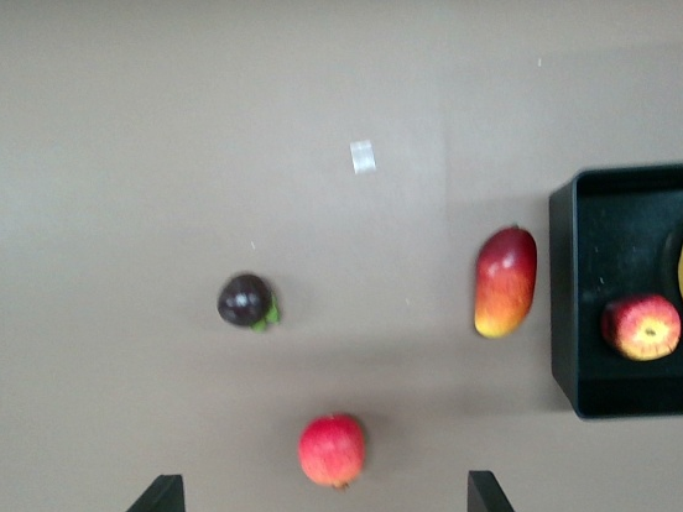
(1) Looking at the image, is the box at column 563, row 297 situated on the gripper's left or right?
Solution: I'd say right.
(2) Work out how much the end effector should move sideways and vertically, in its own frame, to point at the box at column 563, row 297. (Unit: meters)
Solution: It's 0.221 m right and 0.038 m up.
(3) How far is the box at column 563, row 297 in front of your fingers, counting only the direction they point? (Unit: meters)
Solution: 0.335 m from the fingertips.
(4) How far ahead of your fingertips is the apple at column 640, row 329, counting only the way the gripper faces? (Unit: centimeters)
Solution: Still 33.0 cm.
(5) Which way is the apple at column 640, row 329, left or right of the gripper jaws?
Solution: Going by the photo, right.
